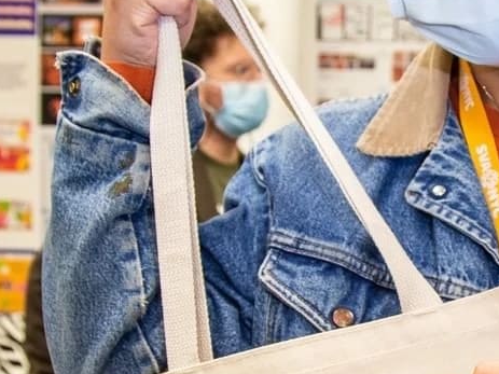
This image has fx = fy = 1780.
Prompt: Give me the depth of the person wearing blue mask seen at (222, 105). Report lengths in m.
Response: 3.41m

